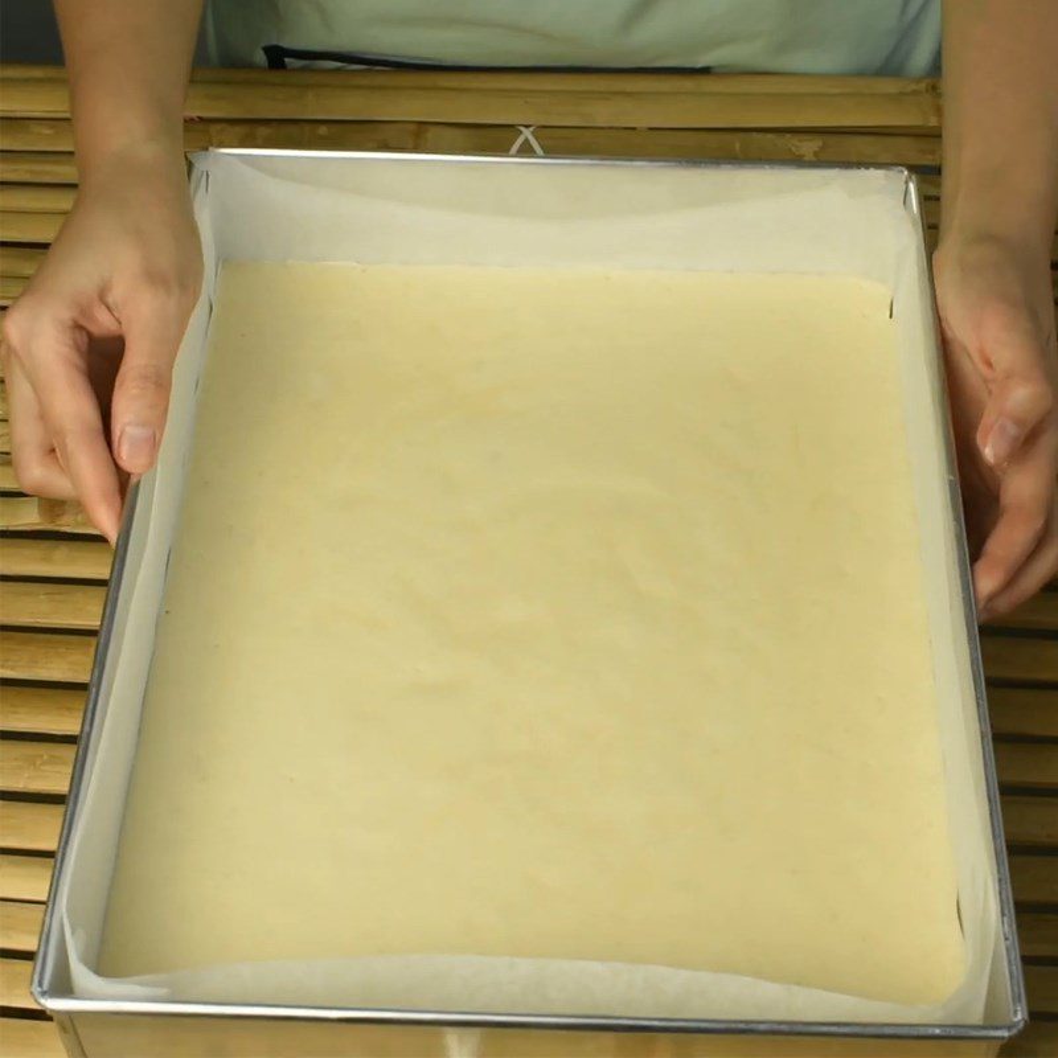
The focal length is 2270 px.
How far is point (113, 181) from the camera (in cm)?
82.9
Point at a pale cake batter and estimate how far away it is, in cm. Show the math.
Position in the image: (545, 635)
Opposite edges: (162, 622), (929, 648)
Size in pixels = √((929 - 162)² + (648 - 622)²) = 767 px
Actual size ≈ 26.8 cm
Distance from the camera = focal length · actual size / size in pixels = 2270 · 26.8 / 767 = 79.3 cm
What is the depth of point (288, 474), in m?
0.834
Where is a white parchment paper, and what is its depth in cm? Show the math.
Position in the image: (568, 240)
Opposite edges: (455, 1007), (607, 167)
Size in pixels = √((607 - 455)² + (1007 - 167)²) = 854 px
Actual size ≈ 32.9 cm
Distance from the camera = focal length · actual size / size in pixels = 2270 · 32.9 / 854 = 87.5 cm
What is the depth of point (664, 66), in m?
0.973
